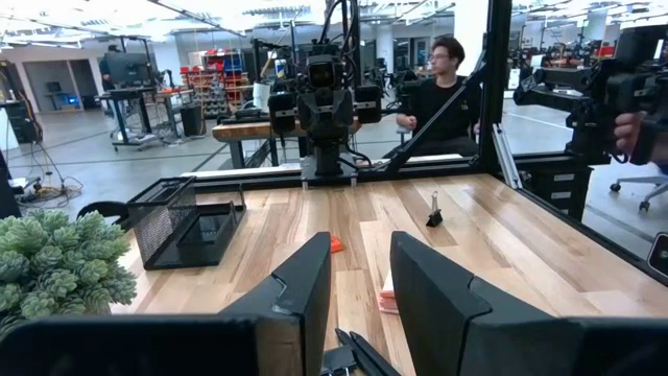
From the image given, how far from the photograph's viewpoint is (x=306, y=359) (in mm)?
63

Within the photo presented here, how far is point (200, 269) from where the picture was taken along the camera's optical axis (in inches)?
18.16

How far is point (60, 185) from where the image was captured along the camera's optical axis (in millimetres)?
3323

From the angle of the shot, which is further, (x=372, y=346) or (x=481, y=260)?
(x=481, y=260)

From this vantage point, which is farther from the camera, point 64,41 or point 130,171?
point 64,41

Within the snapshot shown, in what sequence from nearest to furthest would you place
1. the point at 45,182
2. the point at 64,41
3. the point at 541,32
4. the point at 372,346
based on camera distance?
the point at 372,346 → the point at 45,182 → the point at 541,32 → the point at 64,41

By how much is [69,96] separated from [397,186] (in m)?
5.502

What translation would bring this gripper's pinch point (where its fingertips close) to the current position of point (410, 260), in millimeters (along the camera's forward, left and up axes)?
(-25, -8, 2)

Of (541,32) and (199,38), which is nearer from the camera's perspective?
(541,32)

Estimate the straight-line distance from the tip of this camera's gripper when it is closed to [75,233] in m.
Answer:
0.318

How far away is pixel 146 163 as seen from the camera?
3824 mm

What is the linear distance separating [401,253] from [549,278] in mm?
394

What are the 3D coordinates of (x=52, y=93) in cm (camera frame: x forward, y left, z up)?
(446.1, 378.1, 129.5)

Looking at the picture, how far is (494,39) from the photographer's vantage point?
0.671 meters

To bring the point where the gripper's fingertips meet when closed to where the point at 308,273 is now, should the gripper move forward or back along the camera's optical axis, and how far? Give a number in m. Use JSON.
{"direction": "back", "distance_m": 0.034}

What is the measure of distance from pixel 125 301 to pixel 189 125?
491.7 centimetres

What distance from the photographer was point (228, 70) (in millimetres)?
4533

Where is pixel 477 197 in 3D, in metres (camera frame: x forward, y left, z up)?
(0.630, -0.264, -0.014)

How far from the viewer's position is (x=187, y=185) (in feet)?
1.796

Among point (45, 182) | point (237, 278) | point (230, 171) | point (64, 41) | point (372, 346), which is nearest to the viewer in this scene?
point (372, 346)

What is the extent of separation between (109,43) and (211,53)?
1.412 meters

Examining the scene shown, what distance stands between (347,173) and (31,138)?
14.547ft

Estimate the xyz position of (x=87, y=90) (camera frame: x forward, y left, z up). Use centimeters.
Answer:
(459.2, 341.8, 137.6)

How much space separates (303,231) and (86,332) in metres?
0.521

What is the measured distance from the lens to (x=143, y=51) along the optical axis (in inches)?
175.76

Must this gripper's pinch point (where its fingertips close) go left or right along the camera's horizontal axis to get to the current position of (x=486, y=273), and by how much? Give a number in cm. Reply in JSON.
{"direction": "right", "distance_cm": 17.5}

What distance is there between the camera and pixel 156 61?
4.532 meters
